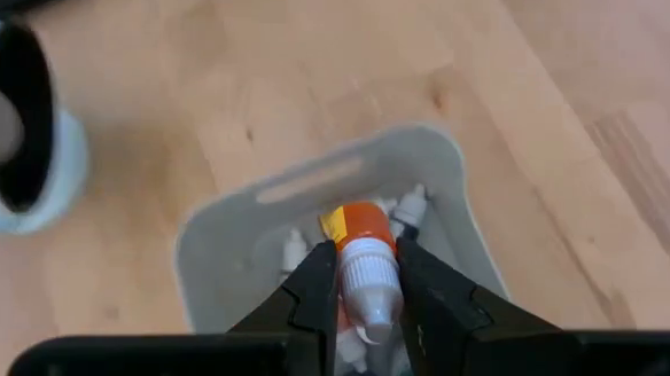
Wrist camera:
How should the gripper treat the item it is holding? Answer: Hold it gently but firmly, without squeezing hard enough to force out any contents.
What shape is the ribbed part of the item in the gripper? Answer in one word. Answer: Cylindrical
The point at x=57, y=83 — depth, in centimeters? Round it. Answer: 30
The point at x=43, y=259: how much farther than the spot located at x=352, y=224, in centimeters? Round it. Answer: 17
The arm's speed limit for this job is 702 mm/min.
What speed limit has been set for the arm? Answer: 702 mm/min
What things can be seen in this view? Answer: Small bottles, grey bin, wooden surface, black gripper, dark-and-white round object
